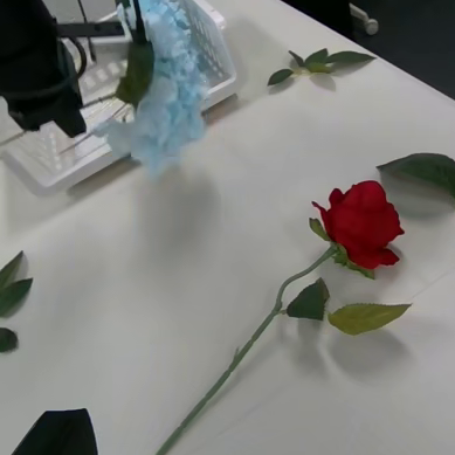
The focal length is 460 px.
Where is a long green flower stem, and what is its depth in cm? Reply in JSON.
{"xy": [239, 356], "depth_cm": 43.8}
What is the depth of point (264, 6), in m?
0.90
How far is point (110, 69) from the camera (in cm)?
85.6
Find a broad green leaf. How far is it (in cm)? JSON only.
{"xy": [353, 317], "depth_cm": 38.3}
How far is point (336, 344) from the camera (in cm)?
42.0
